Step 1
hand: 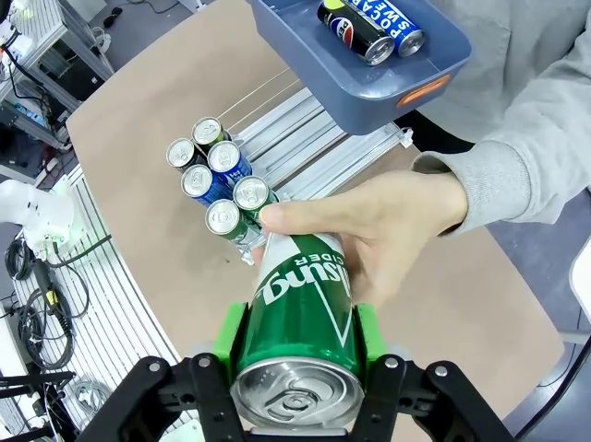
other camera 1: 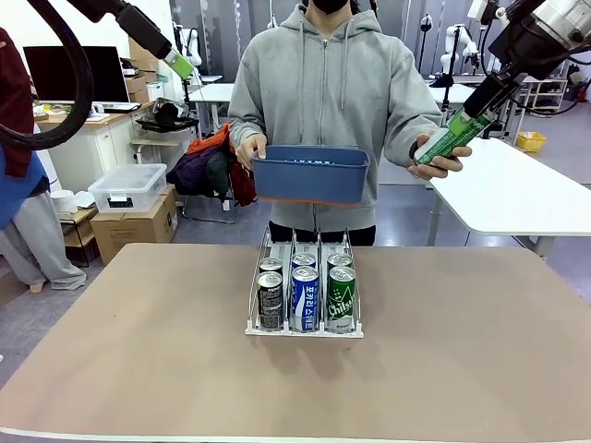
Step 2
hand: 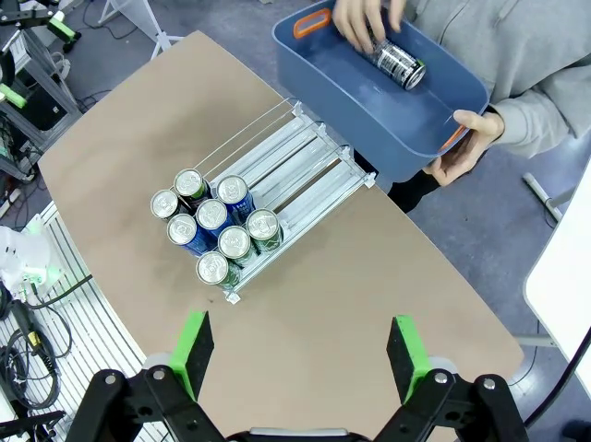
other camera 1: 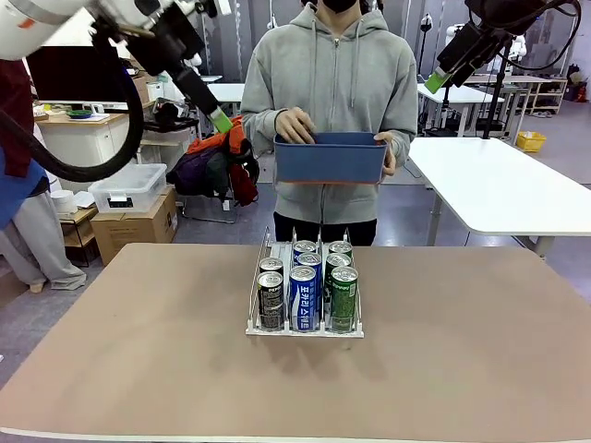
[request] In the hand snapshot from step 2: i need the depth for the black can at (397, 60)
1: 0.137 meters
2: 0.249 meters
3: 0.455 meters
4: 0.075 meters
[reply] 3: 0.455 meters
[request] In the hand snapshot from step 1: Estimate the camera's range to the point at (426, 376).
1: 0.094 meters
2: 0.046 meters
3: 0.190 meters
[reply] 1: 0.094 meters
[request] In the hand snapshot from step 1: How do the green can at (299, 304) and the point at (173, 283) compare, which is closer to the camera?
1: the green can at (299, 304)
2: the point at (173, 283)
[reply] 1: the green can at (299, 304)
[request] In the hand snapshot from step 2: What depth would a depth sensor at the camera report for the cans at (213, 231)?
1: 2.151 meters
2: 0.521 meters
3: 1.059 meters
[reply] 2: 0.521 meters
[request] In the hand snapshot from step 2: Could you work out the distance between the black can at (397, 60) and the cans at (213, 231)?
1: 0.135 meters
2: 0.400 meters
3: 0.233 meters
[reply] 2: 0.400 meters
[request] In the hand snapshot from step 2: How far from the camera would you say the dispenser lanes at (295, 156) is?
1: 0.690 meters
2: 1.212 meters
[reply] 1: 0.690 meters
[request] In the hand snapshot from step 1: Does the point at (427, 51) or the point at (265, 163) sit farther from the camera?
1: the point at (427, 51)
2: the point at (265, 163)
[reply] 2: the point at (265, 163)
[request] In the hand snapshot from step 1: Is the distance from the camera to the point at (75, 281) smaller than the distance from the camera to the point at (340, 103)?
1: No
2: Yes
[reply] 1: No
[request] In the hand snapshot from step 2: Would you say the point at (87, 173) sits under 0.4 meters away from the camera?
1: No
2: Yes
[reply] 1: No
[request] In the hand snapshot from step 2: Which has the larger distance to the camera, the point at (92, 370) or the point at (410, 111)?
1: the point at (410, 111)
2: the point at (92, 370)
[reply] 2: the point at (92, 370)
